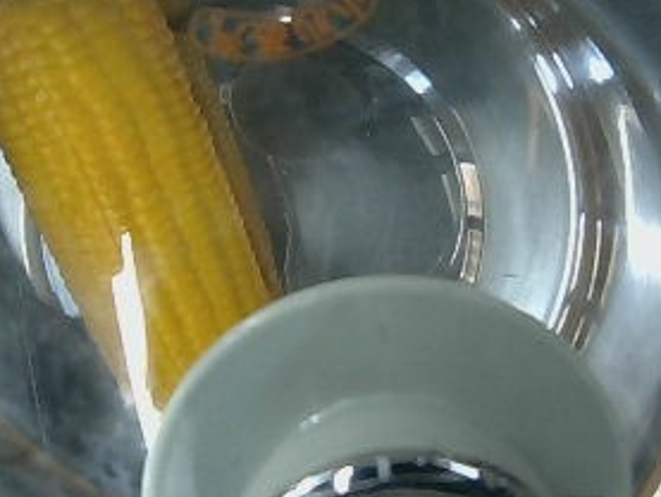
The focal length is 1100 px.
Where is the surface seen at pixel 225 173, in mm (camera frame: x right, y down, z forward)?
(-26, -19, 277)

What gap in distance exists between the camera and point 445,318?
16.6 centimetres

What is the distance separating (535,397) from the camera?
16.7cm

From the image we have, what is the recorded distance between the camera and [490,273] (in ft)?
0.99

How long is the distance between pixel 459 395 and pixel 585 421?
2.1 centimetres

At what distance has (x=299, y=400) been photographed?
0.534 feet

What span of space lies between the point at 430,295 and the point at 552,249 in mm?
128

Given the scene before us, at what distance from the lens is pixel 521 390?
167mm

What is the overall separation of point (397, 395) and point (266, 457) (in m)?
0.02

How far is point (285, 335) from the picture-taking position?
165 millimetres

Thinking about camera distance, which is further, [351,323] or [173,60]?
[173,60]

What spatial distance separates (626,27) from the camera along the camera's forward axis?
0.23 metres

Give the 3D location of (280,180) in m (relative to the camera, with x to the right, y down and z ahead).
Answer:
(-0.014, -0.019, 0.300)

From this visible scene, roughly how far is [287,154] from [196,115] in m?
0.04

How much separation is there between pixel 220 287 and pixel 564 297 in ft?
0.29

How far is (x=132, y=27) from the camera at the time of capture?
0.832 feet

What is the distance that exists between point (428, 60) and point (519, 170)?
37 millimetres

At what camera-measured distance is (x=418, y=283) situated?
167 millimetres

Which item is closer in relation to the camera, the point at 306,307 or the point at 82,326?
the point at 306,307

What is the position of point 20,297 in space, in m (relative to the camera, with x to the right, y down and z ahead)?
(-0.076, 0.012, 0.271)
